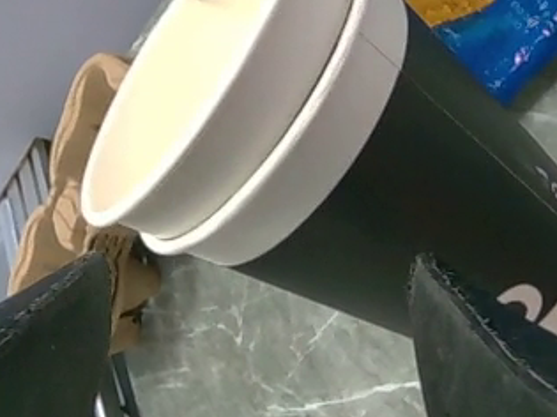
Quick check: how far is the dark sleeve near (x=451, y=193) from the white inner cup near (x=213, y=52)? In inches, please.
~3.1 inches
Which is closer to the camera if you compare the spot at pixel (x=114, y=83) and the dark sleeve near (x=451, y=193)?
the dark sleeve near (x=451, y=193)
What's the camera depth reading for the spot at pixel (x=216, y=308)? In inches, please.
~17.3 inches
camera distance: the spot at pixel (x=287, y=53) less than the white inner cup near (x=213, y=52)?
yep
ok so the spot at pixel (x=522, y=172) and the spot at pixel (x=78, y=283), which one is further away from the camera in this shot
the spot at pixel (x=522, y=172)
is the spot at pixel (x=384, y=15) further away than 10 inches from cam
nope
